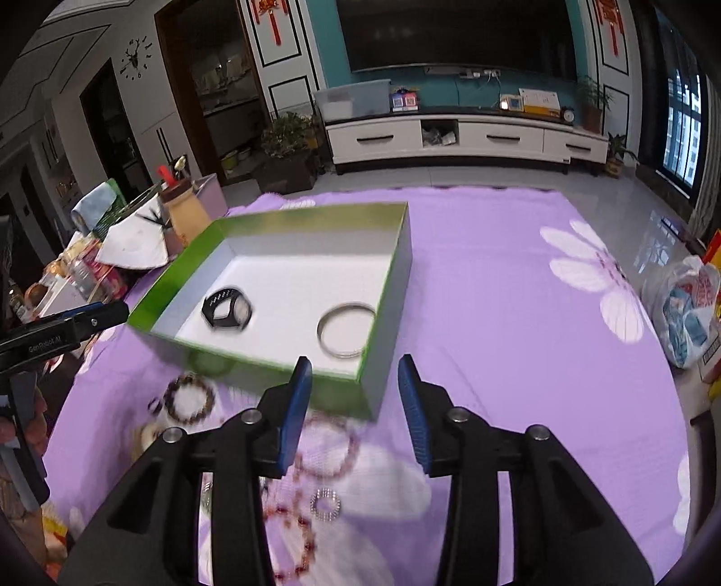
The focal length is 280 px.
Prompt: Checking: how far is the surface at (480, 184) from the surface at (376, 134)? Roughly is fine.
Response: Roughly 0.7 meters

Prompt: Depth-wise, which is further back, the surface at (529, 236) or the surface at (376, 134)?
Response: The surface at (376, 134)

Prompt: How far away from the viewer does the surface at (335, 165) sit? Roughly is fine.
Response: Roughly 1.8 meters

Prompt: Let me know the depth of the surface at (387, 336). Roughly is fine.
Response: Roughly 0.2 meters

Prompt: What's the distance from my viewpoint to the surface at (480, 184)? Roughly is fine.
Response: Roughly 1.4 meters

